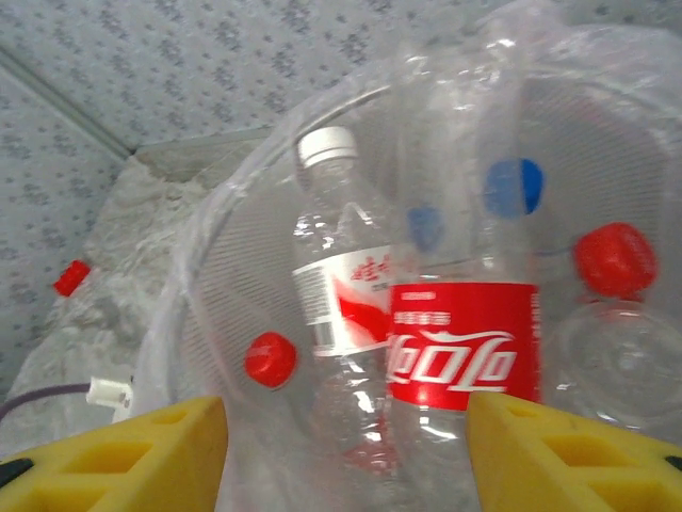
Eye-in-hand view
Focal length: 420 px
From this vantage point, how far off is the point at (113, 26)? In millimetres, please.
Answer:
Roughly 621 mm.
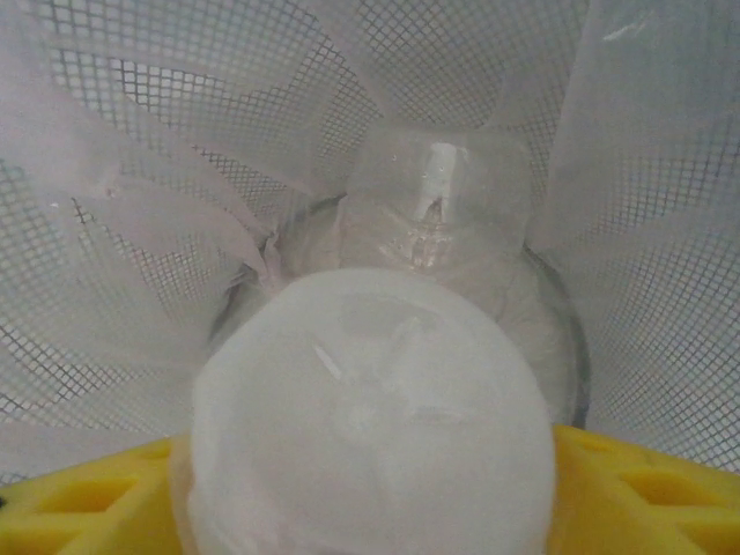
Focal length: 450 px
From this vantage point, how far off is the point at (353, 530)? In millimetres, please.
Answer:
Roughly 64 mm.
